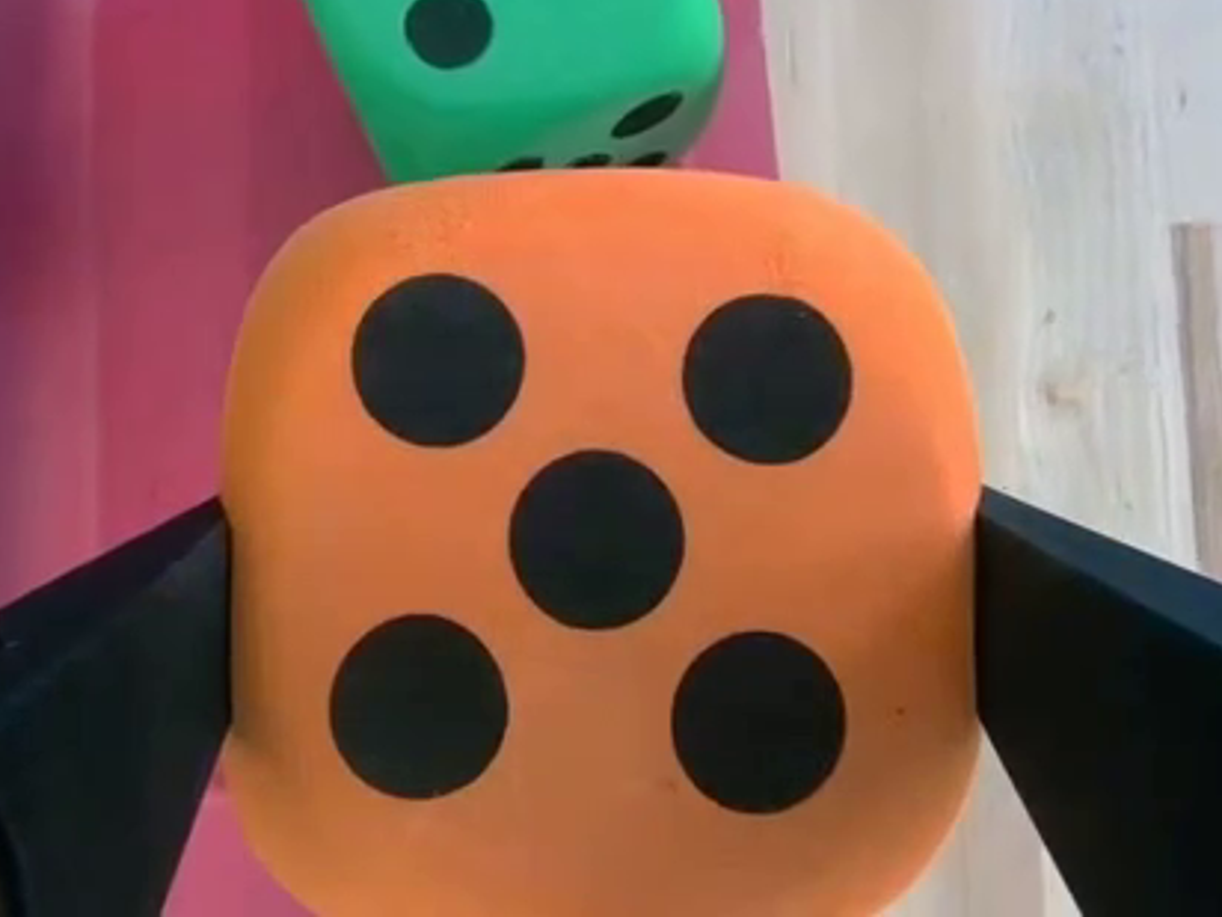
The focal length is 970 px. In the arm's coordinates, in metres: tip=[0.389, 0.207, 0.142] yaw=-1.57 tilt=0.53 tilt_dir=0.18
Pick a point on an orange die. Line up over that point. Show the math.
Orange die: at (597, 538)
Where the gripper would land: (616, 543)
Error right in the image ≈ -0.001 m
Error up in the image ≈ 0.001 m
Image right, in the arm's axes = (cos(yaw), sin(yaw)) = (cos(-1.57), sin(-1.57)) = (0.001, -1.000)
Image up, in the arm's axes = (-sin(yaw), cos(yaw)) = (1.000, 0.001)
Move = error right × image right + error up × image up = -0.001 × (0.001, -1.000) + 0.001 × (1.000, 0.001) = (0.001, 0.001) m
Target = tip + move = (0.389, 0.207) + (0.001, 0.001) = (0.390, 0.208) m
Distance to move = √(0.001² + 0.001²) = 0.001 m
Lined up before moving (within 0.02 m)? 0.001 < 0.02, so yes
